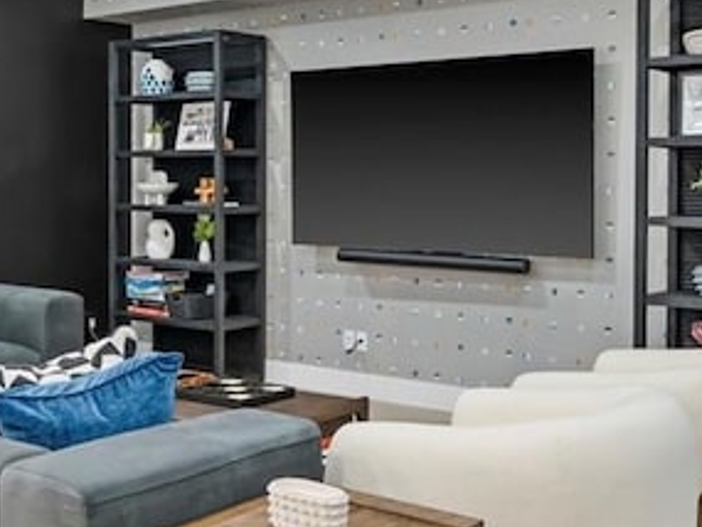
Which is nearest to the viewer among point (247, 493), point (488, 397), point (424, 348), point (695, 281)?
point (247, 493)

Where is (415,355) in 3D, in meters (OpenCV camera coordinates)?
(0.33, 0.49, 6.04)

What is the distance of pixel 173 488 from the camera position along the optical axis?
2.27 meters

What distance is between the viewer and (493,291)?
19.0 feet

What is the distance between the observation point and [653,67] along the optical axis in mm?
4812

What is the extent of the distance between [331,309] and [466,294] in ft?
2.83

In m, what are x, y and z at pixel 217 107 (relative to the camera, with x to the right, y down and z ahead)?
(-0.77, -0.91, 6.23)

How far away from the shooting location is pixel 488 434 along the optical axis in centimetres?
266

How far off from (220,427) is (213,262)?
380 centimetres

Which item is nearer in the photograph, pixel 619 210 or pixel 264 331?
pixel 619 210

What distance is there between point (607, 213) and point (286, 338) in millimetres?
2055

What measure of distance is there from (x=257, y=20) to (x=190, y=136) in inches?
31.9

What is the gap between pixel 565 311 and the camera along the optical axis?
5.57 m

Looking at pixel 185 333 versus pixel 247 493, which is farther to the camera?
pixel 185 333

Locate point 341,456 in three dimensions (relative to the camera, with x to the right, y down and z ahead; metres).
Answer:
(-0.03, 0.48, 2.77)

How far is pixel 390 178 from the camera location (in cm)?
595

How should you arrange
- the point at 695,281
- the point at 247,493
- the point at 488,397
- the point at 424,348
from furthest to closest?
the point at 424,348 > the point at 695,281 > the point at 488,397 > the point at 247,493

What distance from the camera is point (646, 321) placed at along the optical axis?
5.14 meters

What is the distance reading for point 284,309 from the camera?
6528 mm

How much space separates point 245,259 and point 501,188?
176 cm

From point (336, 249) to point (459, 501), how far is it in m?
3.72

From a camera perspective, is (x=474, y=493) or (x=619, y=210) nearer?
(x=474, y=493)

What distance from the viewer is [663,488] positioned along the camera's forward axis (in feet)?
9.12
